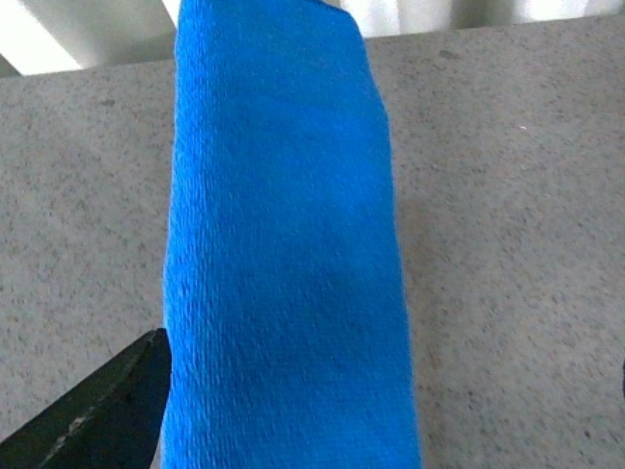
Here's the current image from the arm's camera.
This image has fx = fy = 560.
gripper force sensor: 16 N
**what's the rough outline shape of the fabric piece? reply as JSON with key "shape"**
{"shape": "long strip"}

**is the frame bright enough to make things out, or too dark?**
It's bright enough to make things out clearly.

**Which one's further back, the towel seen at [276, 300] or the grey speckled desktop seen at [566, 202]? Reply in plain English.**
Of the towel seen at [276, 300] and the grey speckled desktop seen at [566, 202], the more distant from the viewpoint is the grey speckled desktop.

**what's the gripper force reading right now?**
16 N

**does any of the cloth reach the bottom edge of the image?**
Yes, the cloth runs off the bottom edge.

